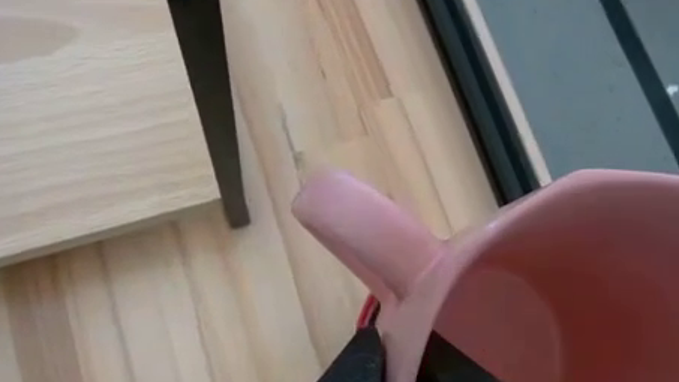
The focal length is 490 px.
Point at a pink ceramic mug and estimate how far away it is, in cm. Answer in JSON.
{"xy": [634, 297], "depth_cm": 12.0}
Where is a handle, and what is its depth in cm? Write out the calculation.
Position in the image: (381, 243)
Edges: (309, 180), (416, 276)
Span in pixels = √((416 − 309)² + (276 − 180)²) = 144 px
Actual span ≈ 3.1 cm
Depth = focal length × actual span ÷ span in pixels = 490 × 3.1 ÷ 144 = 10.5 cm
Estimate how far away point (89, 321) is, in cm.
25.2
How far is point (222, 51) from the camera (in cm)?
12.3
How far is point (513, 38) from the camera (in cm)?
138.5
